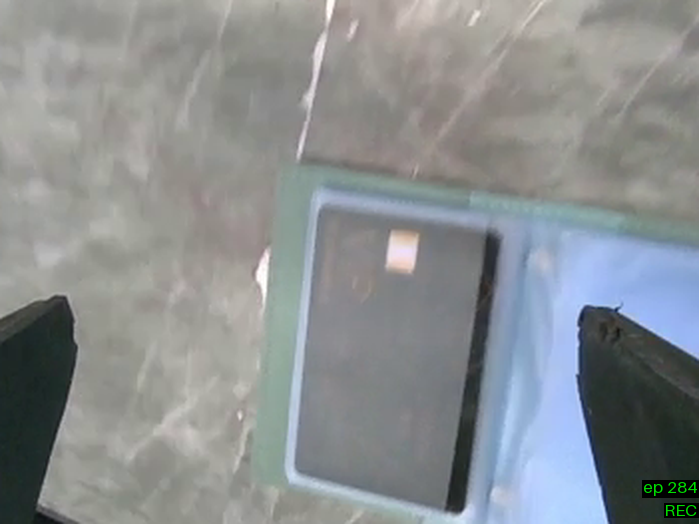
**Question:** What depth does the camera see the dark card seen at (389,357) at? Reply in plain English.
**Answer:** 262 millimetres.

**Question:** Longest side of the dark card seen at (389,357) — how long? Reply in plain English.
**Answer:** Estimated 88 millimetres.

